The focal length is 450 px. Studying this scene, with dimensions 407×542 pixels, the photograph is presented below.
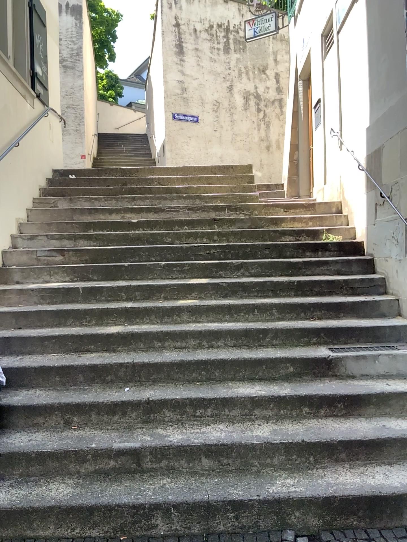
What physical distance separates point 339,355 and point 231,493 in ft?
4.58

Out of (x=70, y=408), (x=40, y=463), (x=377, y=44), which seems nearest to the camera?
(x=40, y=463)

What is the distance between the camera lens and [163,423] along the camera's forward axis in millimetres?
2797

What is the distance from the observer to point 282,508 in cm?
231

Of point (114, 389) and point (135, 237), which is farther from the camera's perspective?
point (135, 237)

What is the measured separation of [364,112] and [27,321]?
12.0 feet

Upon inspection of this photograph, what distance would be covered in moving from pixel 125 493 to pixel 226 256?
8.61 feet

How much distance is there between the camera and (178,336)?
11.6 feet

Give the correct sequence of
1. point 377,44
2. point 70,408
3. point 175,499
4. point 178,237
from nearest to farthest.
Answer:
point 175,499
point 70,408
point 377,44
point 178,237

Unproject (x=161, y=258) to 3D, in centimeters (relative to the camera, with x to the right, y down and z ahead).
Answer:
(-43, -11, 452)

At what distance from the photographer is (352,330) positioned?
358cm

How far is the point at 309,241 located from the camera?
4.72 metres

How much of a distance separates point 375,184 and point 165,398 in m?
2.82

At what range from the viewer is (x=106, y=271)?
4.35 meters

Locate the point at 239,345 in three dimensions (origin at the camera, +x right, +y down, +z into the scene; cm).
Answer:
(27, 57, 343)

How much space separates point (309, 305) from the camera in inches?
151

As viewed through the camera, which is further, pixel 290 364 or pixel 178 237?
pixel 178 237

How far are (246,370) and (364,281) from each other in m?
1.61

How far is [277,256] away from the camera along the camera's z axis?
14.8 ft

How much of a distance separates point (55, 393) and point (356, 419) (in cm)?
194

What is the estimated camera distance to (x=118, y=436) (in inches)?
105

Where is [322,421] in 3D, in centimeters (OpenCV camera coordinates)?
(72, 93, 277)
